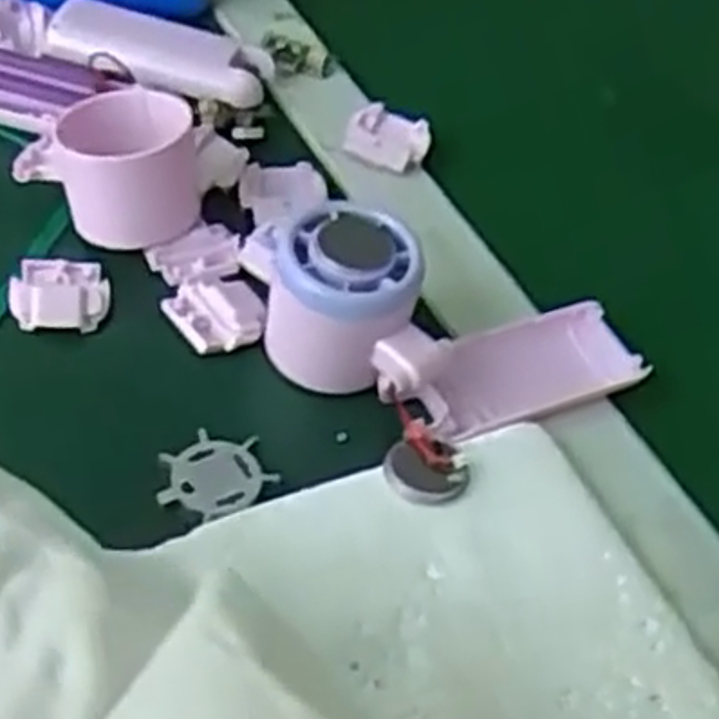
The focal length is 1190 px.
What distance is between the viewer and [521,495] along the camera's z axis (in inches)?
17.02

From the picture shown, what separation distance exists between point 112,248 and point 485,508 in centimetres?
18.9

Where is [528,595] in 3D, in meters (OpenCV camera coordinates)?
(0.058, 0.081, 0.407)

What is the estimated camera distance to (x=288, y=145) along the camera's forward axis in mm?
558

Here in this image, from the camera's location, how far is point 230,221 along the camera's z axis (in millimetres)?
516

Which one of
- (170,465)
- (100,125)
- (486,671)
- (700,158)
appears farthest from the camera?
(700,158)

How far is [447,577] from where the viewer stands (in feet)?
1.339

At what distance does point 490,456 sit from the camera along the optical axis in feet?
1.451

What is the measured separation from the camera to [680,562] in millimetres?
449

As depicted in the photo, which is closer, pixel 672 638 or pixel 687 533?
pixel 672 638

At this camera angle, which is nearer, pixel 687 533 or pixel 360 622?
pixel 360 622

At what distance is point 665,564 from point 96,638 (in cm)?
27.4

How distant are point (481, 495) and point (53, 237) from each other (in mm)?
213

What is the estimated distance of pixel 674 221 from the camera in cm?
114.2

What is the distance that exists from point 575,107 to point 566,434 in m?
0.658

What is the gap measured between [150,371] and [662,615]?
0.210m

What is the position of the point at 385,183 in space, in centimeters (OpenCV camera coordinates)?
(1.2, -8.1, 56.3)

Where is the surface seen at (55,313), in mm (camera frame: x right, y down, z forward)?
(-120, -18, 463)

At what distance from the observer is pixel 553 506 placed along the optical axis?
0.431 m

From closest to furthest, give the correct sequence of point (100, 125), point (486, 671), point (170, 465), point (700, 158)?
1. point (486, 671)
2. point (170, 465)
3. point (100, 125)
4. point (700, 158)

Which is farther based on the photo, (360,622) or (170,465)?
(170,465)

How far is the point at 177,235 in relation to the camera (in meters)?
0.497

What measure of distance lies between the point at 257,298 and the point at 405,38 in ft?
1.816
